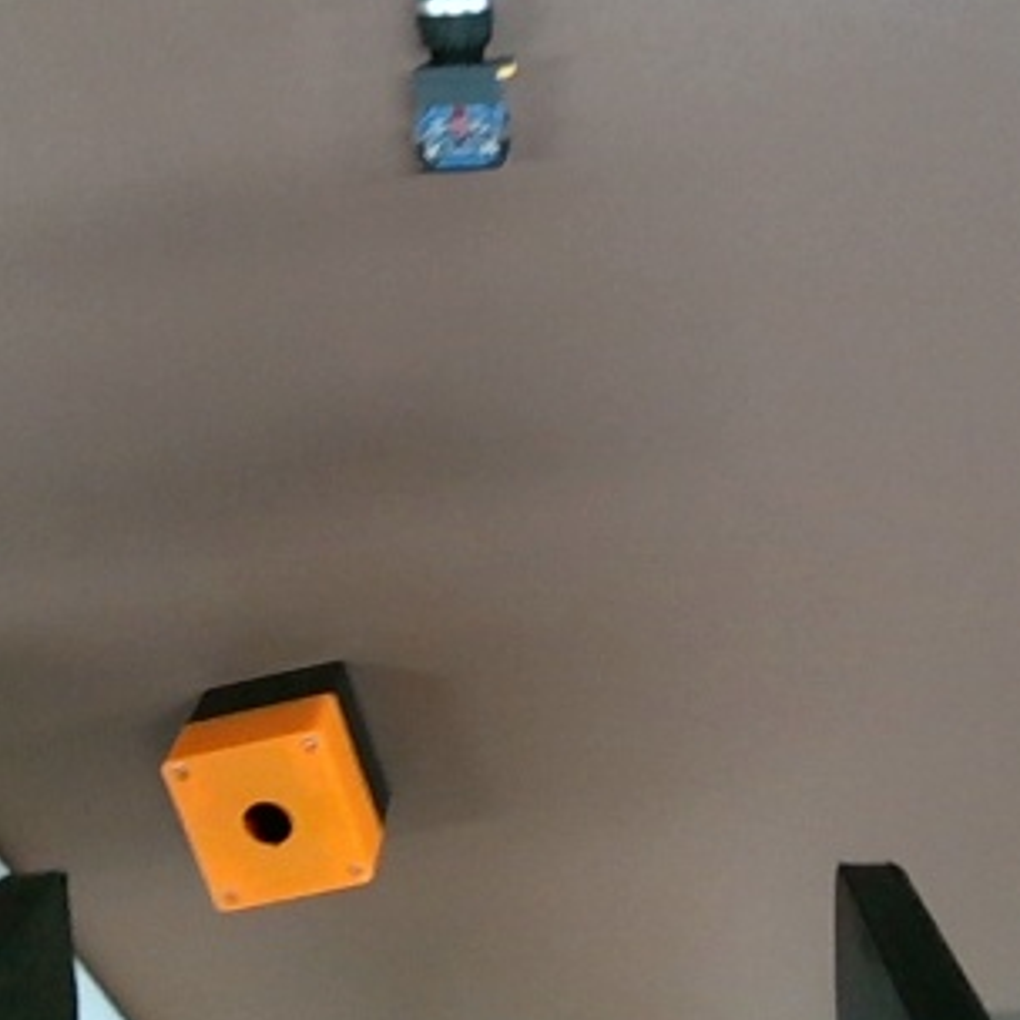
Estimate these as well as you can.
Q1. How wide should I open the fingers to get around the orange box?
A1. 3.4 inches

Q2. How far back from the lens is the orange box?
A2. 21.7 inches

